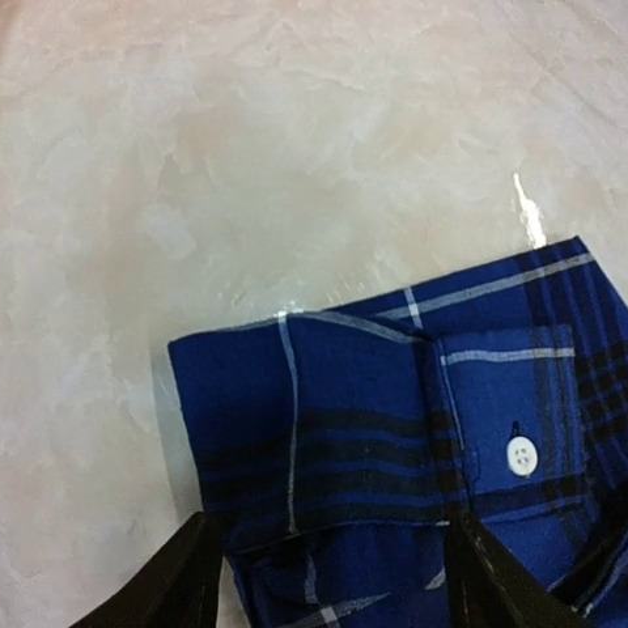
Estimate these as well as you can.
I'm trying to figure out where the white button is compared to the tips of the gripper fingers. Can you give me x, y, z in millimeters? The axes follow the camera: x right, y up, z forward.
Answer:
(59, 7, 32)
